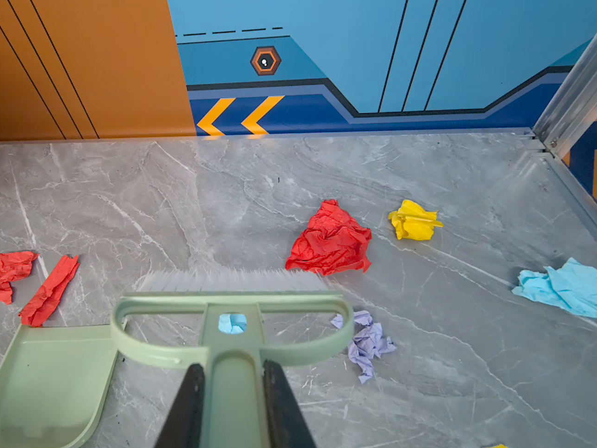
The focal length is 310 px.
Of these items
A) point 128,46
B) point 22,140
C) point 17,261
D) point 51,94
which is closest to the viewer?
point 17,261

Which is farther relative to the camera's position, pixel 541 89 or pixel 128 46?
pixel 541 89

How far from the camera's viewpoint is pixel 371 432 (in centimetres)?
30.3

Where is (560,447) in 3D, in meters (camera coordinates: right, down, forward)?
(0.205, 0.167, 0.315)

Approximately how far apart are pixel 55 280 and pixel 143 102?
0.31 meters

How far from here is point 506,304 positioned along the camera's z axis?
15.18 inches

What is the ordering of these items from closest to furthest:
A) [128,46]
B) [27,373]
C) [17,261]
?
1. [27,373]
2. [17,261]
3. [128,46]

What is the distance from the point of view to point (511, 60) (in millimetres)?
508

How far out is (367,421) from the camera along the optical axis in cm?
30.8

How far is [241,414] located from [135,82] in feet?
1.78

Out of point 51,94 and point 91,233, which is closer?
point 91,233

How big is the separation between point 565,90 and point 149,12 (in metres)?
0.63

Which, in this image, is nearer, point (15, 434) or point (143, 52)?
point (15, 434)

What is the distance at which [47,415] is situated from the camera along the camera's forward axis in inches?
10.82

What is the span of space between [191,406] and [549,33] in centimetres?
61.6

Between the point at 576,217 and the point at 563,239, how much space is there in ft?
0.14

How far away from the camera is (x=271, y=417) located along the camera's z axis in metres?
0.07

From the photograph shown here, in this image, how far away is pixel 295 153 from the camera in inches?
20.09

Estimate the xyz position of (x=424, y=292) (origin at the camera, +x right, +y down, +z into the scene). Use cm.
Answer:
(13.3, 6.9, 38.5)

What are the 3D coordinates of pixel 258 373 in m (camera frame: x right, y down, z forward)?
(-0.012, 0.037, 0.086)

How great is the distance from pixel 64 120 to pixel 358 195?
54.7cm

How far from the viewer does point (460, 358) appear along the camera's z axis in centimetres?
34.8

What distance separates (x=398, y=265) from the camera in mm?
402
